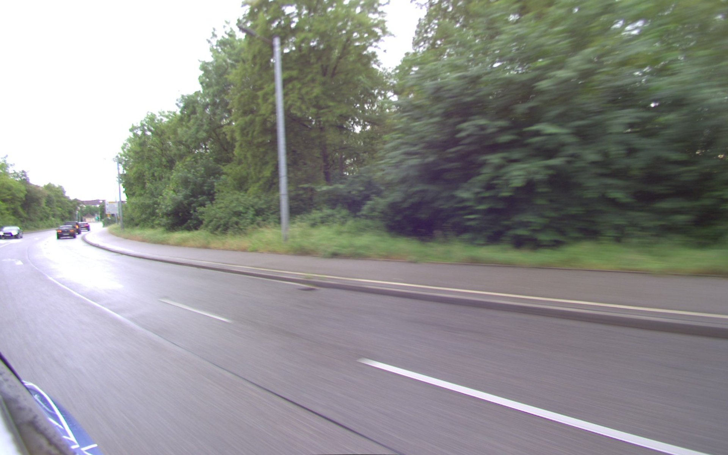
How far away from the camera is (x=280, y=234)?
56.0 ft

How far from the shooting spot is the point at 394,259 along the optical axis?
11662mm

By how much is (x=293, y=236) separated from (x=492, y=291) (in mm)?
10087

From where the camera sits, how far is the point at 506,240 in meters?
11.7

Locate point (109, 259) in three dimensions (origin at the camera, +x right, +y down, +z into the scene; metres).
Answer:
(-14.20, 1.84, 21.62)

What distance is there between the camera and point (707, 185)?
8865 millimetres

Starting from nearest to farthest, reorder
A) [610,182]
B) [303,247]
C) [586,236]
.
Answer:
[610,182], [586,236], [303,247]

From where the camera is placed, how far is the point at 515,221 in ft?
33.7

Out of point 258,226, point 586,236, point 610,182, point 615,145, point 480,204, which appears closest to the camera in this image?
point 615,145

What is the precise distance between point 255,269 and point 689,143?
12429 millimetres

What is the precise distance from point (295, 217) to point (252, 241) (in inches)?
174

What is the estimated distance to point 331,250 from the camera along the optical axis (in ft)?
44.1

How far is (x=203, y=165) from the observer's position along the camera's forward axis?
95.7 feet

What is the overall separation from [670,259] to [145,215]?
144ft

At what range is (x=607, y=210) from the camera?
931 centimetres

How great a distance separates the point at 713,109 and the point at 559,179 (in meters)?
3.26

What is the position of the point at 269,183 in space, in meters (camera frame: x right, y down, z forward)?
(-5.99, -2.81, 25.38)

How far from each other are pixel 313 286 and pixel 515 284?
4571 millimetres

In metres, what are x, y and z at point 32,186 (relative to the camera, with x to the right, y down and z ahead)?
(-67.94, -8.10, 78.82)

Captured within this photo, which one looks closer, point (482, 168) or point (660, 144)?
point (660, 144)

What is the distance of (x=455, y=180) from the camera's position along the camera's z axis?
13509mm

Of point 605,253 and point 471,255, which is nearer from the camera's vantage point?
point 605,253
